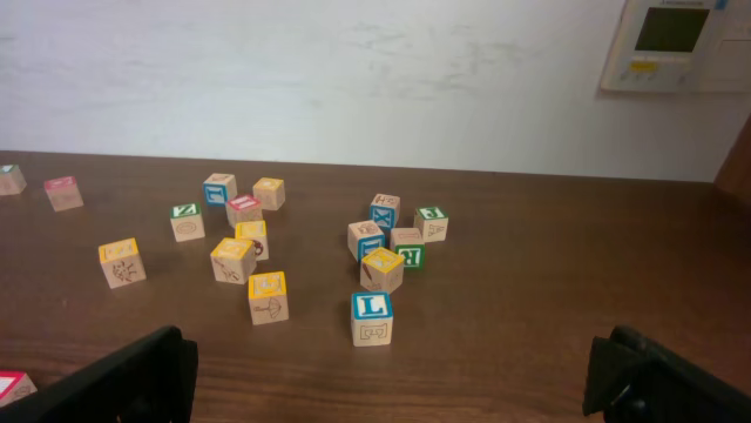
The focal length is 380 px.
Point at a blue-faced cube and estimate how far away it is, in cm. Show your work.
Pixel: (366, 239)
Endpoints: (349, 246), (378, 227)
Apparent size = sqrt((378 - 349)^2 + (246 - 227)^2) = 35 px
Real size: about 3.8 cm
Distance from the camera = focal length * real size / apparent size = 380 * 3.8 / 35 = 41.3 cm
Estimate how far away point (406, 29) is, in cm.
54.6
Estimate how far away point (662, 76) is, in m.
0.55
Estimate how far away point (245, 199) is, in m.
0.47
